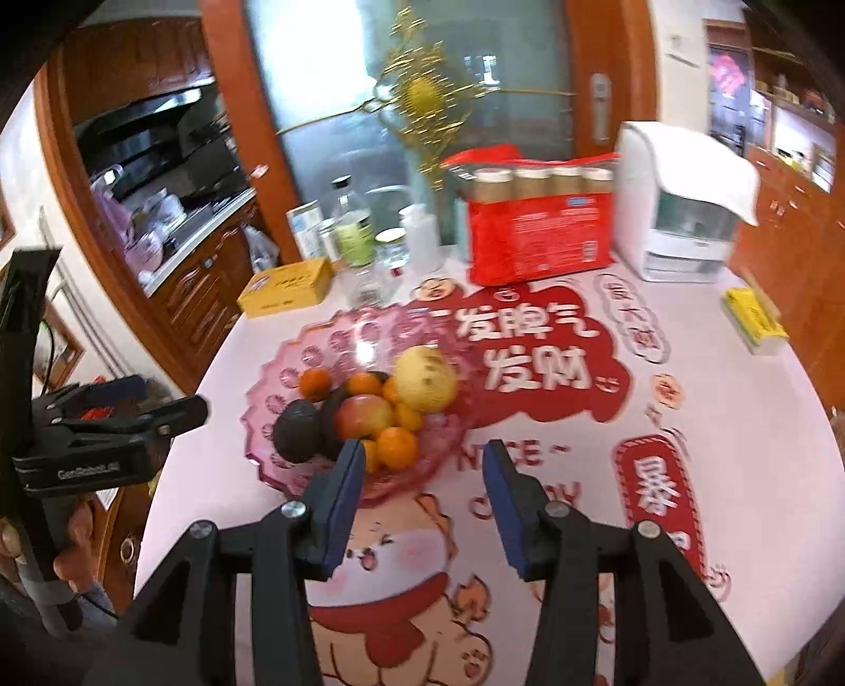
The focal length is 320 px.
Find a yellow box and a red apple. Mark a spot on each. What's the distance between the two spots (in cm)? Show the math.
Yellow box: at (300, 284), depth ≈ 55.6 cm
Red apple: at (362, 415), depth ≈ 32.4 cm
Offset in the image plane ≈ 25.9 cm
Depth offset = 55.6 − 32.4 = 23.2 cm
Distance = √(offset in the image plane² + depth offset²) = √(25.9² + 23.2²) = 34.8 cm
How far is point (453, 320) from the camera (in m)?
0.494
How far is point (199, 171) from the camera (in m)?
1.474
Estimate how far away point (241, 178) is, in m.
1.558
